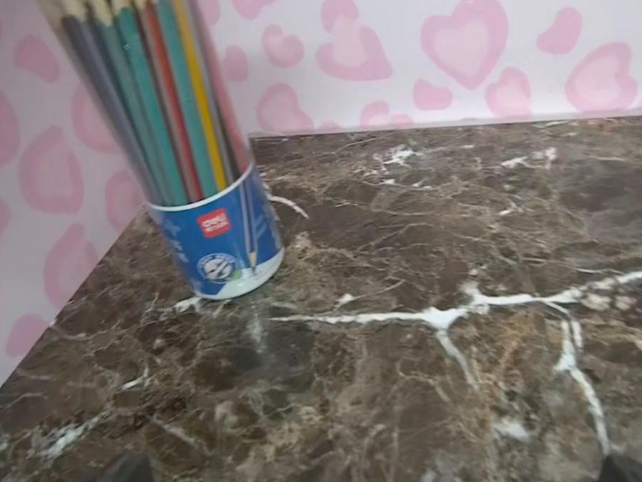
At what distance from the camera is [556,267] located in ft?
0.863

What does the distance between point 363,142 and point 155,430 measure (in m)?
0.256

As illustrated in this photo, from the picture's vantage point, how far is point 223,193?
266 mm

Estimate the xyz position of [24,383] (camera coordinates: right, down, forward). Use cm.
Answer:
(-16.9, 7.6, 30.1)

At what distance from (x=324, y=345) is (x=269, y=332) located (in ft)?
0.116

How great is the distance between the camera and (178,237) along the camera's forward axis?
280 millimetres

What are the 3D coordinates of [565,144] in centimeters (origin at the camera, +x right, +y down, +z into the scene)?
(18.8, -6.9, 34.1)

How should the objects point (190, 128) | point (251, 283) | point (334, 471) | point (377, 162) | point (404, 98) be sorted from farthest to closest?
1. point (404, 98)
2. point (377, 162)
3. point (251, 283)
4. point (190, 128)
5. point (334, 471)

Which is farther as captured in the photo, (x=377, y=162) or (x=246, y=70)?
(x=246, y=70)

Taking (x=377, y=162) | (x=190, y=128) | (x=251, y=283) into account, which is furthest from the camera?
(x=377, y=162)

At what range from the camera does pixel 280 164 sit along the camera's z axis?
41.3 centimetres

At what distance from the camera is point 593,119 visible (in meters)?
0.354

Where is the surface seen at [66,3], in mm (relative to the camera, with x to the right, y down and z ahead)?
(-102, -91, 200)

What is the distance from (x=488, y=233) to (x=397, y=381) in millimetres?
112

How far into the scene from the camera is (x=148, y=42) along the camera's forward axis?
0.711ft

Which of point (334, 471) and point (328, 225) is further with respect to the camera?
point (328, 225)

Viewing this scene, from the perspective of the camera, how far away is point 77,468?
0.252 m

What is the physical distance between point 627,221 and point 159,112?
0.273 metres

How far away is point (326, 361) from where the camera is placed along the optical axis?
0.850ft

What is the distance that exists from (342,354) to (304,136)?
0.235 metres

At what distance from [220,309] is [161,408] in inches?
2.47

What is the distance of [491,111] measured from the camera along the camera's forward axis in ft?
1.342

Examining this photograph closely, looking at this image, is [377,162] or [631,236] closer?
[631,236]
